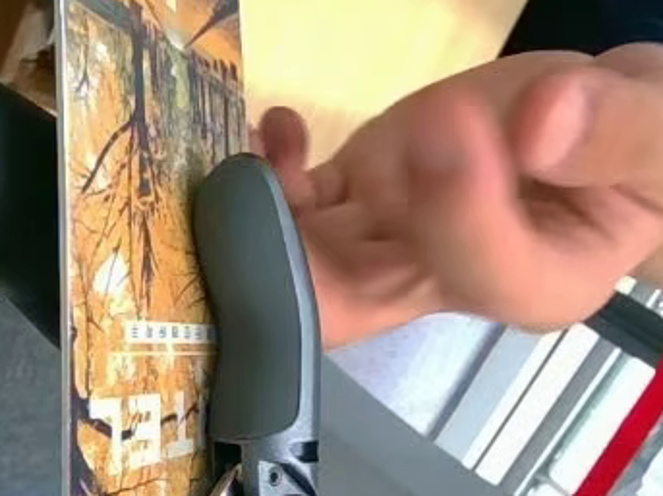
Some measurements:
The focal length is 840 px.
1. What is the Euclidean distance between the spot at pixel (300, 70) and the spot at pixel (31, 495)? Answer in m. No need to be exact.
1.65
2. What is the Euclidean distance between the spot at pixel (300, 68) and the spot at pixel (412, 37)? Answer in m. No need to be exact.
0.10
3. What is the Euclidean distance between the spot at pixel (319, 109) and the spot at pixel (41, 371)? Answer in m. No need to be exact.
1.29
